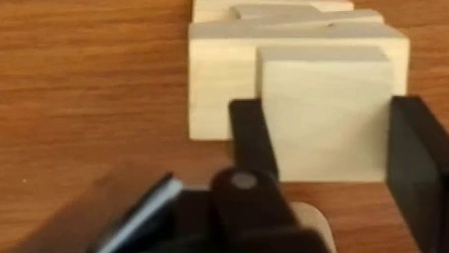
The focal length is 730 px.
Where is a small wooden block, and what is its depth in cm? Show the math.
Position in the image: (325, 82)
Edge pixels: (326, 47), (328, 181)
Size in pixels = sqrt((328 - 326)**2 + (181 - 47)**2) = 134 px
True size ~ 3.3 cm
Depth = focal length * true size / size in pixels = 730 * 3.3 / 134 = 18.0 cm
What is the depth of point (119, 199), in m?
0.117
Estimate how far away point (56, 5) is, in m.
0.293
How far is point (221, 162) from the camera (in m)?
0.310
